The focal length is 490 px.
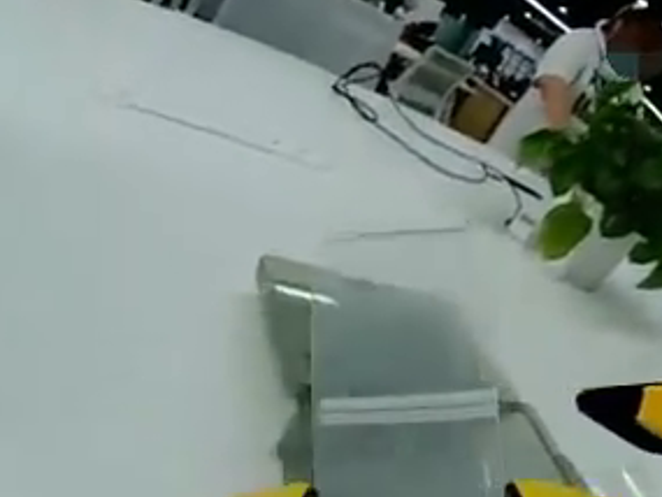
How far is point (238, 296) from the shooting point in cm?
31.9

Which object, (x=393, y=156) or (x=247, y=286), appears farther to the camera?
(x=393, y=156)

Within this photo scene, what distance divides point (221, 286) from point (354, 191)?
277 mm

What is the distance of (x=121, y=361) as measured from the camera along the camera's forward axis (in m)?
0.233

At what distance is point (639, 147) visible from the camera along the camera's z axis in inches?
23.43

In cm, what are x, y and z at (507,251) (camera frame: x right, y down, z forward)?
(24.4, 0.4, 65.0)

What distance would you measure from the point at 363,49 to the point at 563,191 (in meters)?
0.734

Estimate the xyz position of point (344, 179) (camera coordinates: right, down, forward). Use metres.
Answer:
(0.016, -0.081, 0.578)

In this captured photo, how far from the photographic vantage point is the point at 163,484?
18.9 centimetres

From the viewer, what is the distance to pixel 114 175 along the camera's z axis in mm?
364

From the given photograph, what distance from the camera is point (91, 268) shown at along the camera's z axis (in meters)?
0.274

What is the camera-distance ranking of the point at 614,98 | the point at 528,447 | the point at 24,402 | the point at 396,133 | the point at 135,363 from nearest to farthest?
the point at 24,402 < the point at 135,363 < the point at 528,447 < the point at 614,98 < the point at 396,133

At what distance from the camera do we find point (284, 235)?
1.344 feet

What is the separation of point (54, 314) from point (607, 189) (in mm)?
663

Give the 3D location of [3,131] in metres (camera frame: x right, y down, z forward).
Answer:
(-0.277, -0.099, 0.334)

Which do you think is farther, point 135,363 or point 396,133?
point 396,133

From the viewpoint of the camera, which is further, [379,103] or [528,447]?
[379,103]

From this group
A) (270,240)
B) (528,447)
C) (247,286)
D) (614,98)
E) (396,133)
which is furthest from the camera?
(396,133)

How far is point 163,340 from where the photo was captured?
0.848 ft

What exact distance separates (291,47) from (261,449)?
108.8cm

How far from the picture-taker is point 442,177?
0.803 m

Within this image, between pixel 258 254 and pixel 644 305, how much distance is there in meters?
0.821

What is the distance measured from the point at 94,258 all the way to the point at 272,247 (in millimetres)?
149
